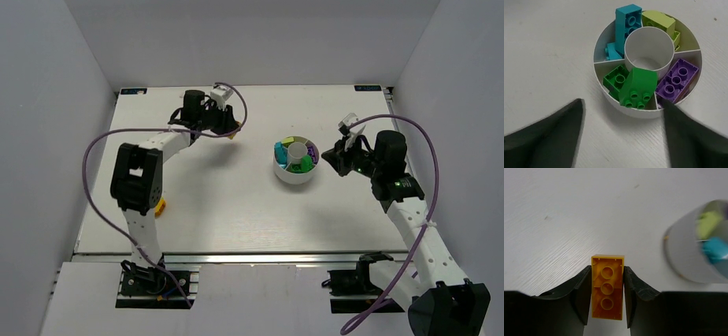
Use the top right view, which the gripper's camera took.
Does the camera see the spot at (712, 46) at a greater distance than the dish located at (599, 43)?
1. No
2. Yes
2.
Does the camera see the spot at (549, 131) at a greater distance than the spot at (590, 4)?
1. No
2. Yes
1.
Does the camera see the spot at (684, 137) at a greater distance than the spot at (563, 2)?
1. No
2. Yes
1.
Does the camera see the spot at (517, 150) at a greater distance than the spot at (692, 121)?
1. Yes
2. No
2.
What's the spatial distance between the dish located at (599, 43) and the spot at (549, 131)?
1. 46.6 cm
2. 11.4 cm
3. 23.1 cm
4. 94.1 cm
3.
